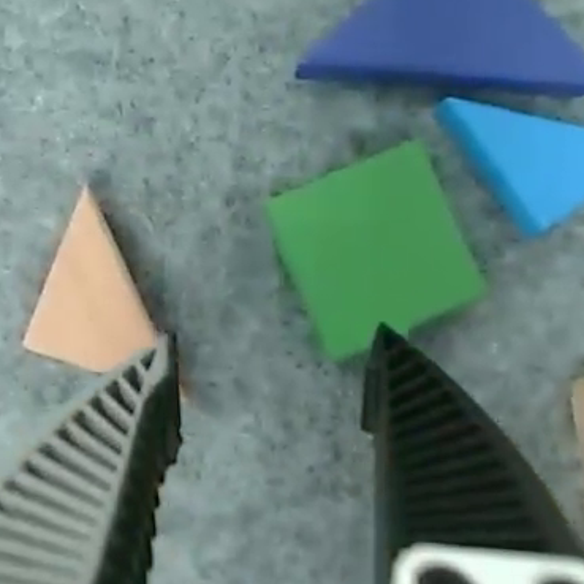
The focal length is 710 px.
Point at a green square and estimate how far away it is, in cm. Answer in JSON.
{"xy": [374, 250], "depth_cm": 14.5}
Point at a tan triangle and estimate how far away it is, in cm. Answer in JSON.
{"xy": [89, 325], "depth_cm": 14.0}
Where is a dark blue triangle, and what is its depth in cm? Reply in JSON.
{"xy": [451, 24], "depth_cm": 15.0}
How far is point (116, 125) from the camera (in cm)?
15.2
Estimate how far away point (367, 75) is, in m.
0.150
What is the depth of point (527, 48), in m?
0.151
